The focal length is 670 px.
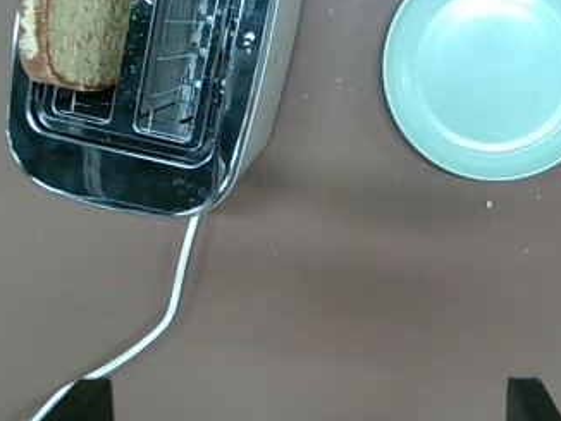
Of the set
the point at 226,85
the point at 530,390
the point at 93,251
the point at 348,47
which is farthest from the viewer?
the point at 93,251

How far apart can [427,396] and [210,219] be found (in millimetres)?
272

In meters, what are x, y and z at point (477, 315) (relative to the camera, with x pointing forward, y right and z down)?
(0.630, 0.188, 0.099)

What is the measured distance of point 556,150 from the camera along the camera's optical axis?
1.843ft

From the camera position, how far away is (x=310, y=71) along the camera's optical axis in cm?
58.5

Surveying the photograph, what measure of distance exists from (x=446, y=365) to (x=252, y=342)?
189 mm

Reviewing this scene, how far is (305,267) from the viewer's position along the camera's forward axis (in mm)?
636

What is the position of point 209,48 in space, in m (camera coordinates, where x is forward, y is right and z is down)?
(0.408, -0.043, -0.100)

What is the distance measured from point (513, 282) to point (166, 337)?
13.21 inches

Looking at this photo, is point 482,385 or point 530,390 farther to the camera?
point 482,385

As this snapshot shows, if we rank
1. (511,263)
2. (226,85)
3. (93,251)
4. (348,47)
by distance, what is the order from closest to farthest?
(226,85), (348,47), (511,263), (93,251)

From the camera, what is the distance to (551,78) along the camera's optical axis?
0.554 meters

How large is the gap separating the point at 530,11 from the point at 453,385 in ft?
1.188

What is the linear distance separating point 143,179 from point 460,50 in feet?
0.971

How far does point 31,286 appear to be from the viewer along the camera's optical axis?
2.204ft

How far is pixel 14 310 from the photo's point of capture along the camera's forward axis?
681 millimetres

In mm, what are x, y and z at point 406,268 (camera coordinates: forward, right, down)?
(625, 119, 54)

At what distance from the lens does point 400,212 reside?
0.611 meters

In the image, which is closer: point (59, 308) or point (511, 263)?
point (511, 263)

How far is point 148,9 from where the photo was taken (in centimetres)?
40.5

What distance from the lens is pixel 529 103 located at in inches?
22.17

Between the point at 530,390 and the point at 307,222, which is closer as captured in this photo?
the point at 530,390

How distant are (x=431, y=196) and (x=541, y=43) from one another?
0.168 m
